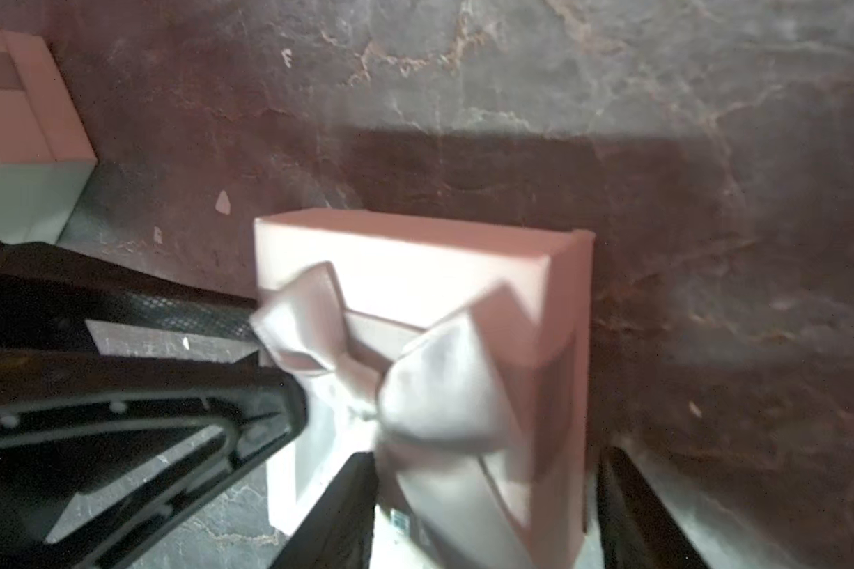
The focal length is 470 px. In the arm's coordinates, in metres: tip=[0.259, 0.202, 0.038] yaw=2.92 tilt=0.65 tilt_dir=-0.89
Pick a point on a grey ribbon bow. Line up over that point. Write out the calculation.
Grey ribbon bow: at (434, 384)
Where the gripper would land: (482, 482)
Gap right in the picture ≈ -0.002 m
Gap up in the picture ≈ 0.023 m
Picture right, in the arm's axes = (cos(yaw), sin(yaw)) = (cos(2.92), sin(2.92)) = (-0.976, 0.220)
Picture up, in the arm's axes = (-sin(yaw), cos(yaw)) = (-0.220, -0.976)
Move = gap right × picture right + gap up × picture up = -0.002 × (-0.976, 0.220) + 0.023 × (-0.220, -0.976) = (-0.003, -0.023) m
Goal = tip + move = (0.259, 0.202) + (-0.003, -0.023) = (0.256, 0.179) m
Distance to move = √((-0.003)² + (-0.023)²) = 0.023 m
Lined up before moving (within 0.02 m)? 0.023 ≥ 0.02, so no
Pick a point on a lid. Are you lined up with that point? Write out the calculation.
Lid: at (420, 253)
Where the gripper would land: (482, 482)
Gap right in the picture ≈ -0.007 m
Gap up in the picture ≈ 0.044 m
Picture right, in the arm's axes = (cos(yaw), sin(yaw)) = (cos(2.92), sin(2.92)) = (-0.976, 0.220)
Picture up, in the arm's axes = (-sin(yaw), cos(yaw)) = (-0.220, -0.976)
Move = gap right × picture right + gap up × picture up = -0.007 × (-0.976, 0.220) + 0.044 × (-0.220, -0.976) = (-0.003, -0.044) m
Goal = tip + move = (0.259, 0.202) + (-0.003, -0.044) = (0.256, 0.158) m
Distance to move = √((-0.003)² + (-0.044)²) = 0.044 m
Lined up (within 0.02 m)? 0.044 ≥ 0.02, so no
